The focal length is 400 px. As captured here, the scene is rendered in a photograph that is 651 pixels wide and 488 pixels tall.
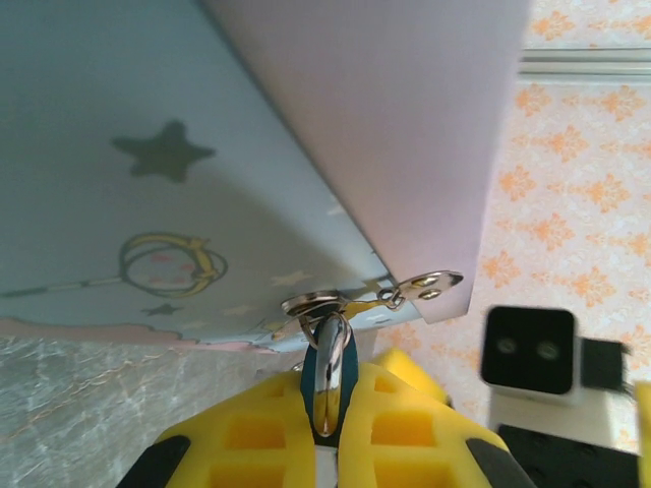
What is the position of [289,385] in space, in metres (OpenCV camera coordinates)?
(-0.006, 0.029, 0.083)

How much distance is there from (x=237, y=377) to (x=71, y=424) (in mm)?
114

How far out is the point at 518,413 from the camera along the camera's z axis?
176mm

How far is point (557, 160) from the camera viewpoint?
0.618 metres

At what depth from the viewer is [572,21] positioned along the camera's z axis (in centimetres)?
56.4

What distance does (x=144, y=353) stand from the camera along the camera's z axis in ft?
0.569

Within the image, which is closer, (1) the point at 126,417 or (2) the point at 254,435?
(2) the point at 254,435

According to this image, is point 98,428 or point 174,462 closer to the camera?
point 174,462

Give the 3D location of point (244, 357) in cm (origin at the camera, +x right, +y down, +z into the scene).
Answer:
(-4.8, 7.2, 25.4)

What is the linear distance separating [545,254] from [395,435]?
2.042 ft

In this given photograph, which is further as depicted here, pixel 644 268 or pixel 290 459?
pixel 644 268

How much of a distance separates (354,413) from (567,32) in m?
0.713

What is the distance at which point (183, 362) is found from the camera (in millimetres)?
199

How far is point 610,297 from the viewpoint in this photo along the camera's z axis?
1.845 ft

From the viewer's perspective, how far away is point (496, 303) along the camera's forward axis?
0.610 m

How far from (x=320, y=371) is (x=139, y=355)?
0.131 meters

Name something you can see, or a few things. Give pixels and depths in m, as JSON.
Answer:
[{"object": "padlock", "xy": [349, 368], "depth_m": 0.080}]

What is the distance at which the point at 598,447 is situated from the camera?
5.91 inches
